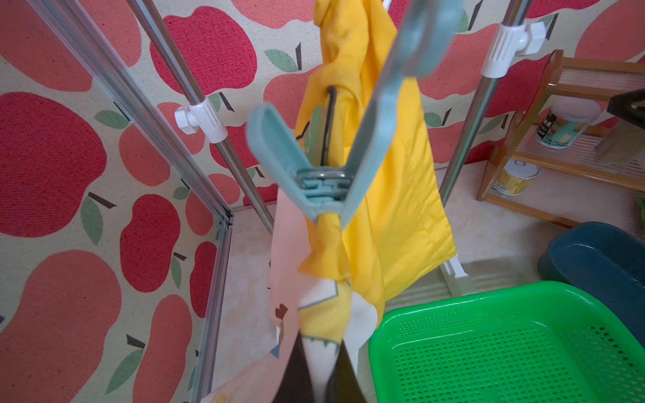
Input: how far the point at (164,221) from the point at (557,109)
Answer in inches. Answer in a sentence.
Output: The direct distance between the point at (164,221) and the point at (557,109) works out to 32.1 in.
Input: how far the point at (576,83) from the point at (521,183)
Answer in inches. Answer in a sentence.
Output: The direct distance between the point at (576,83) and the point at (521,183) works out to 9.1 in.
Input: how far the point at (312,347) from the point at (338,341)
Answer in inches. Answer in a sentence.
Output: The direct distance between the point at (312,347) and the point at (338,341) works out to 0.3 in.
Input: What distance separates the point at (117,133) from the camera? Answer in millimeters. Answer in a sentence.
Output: The point at (117,133) appears at a camera distance of 410 mm.
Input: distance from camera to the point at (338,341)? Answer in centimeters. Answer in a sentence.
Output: The camera sees the point at (338,341) at a depth of 6.7 cm.
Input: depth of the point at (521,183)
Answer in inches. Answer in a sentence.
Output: In camera coordinates, the point at (521,183) has a depth of 21.0 in.
